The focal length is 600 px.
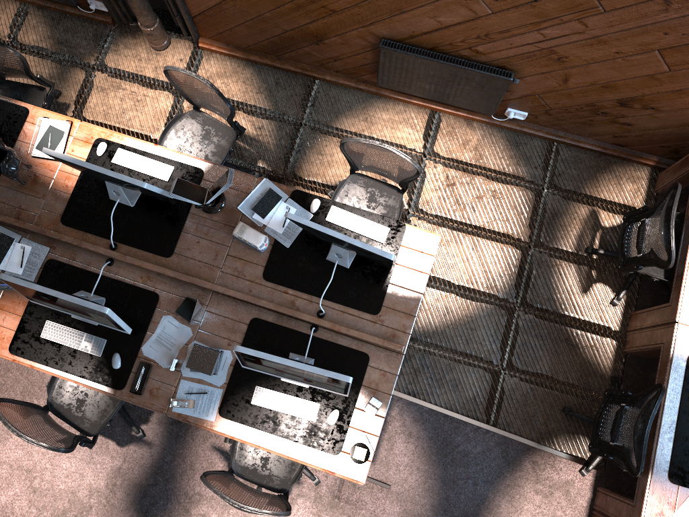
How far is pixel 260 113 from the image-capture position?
16.9ft

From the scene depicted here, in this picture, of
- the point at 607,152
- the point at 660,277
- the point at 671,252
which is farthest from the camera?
the point at 607,152

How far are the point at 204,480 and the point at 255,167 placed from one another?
2574mm

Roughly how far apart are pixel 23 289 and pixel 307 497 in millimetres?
2477

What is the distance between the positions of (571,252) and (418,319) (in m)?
1.37

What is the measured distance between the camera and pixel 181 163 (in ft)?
14.0

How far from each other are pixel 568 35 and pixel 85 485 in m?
4.68

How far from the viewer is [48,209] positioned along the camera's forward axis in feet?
13.8

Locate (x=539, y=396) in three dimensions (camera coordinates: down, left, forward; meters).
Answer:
(1.07, -1.52, 4.63)

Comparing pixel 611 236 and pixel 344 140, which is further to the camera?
pixel 611 236

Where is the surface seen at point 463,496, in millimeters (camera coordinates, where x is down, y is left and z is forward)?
(1786, -897, 4480)

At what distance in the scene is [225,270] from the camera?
4114 millimetres

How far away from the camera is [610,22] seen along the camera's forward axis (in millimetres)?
3591

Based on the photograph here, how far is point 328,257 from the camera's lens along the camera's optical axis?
4.04m

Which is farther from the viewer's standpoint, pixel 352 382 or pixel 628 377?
pixel 628 377

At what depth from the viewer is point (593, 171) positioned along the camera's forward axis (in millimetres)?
5014

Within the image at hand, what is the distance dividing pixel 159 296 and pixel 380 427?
1733 mm

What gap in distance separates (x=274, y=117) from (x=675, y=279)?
337cm

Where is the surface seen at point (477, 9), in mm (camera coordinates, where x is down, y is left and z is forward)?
(-1596, -851, 3820)

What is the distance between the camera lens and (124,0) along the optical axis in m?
5.11

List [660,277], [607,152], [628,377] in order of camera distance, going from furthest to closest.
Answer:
[607,152], [628,377], [660,277]

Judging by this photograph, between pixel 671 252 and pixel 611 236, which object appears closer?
pixel 671 252

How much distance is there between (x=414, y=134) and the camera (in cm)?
510
